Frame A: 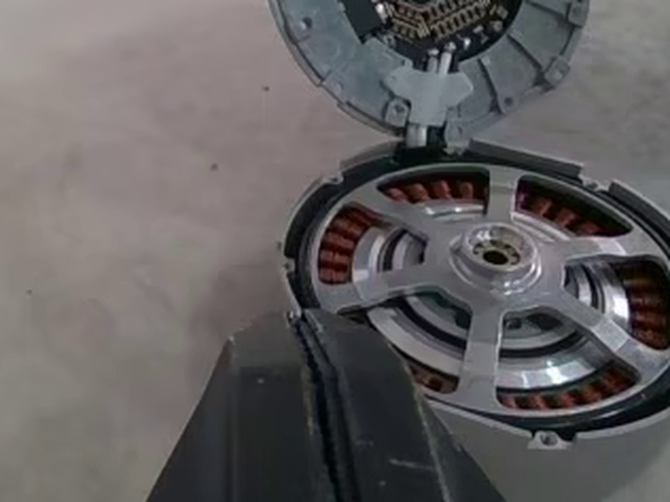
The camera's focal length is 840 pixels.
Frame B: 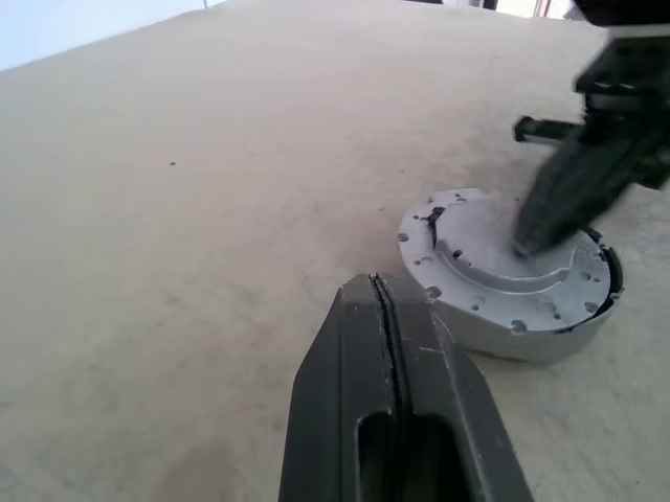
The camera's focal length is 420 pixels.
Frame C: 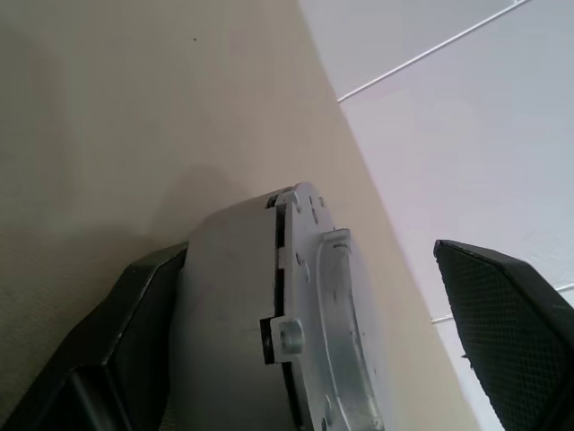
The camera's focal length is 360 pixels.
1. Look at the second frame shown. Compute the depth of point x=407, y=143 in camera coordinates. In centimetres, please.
32.1 cm
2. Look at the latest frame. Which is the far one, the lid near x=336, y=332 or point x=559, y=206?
Point x=559, y=206
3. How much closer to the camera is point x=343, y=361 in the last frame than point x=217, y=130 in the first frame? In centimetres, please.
19.1 cm
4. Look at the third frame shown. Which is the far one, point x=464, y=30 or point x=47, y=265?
Point x=464, y=30
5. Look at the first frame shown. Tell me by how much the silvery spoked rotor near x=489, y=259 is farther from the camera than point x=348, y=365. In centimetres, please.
10.6 cm
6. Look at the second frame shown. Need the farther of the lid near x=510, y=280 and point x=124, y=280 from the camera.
Point x=124, y=280
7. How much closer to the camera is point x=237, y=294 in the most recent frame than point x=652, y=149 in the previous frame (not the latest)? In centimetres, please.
8.6 cm
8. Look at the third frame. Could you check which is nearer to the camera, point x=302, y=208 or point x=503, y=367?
Point x=503, y=367
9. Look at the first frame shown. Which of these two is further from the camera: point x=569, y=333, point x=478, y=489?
Point x=569, y=333
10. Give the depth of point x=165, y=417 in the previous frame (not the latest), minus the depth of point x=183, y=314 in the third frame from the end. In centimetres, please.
-4.3 cm
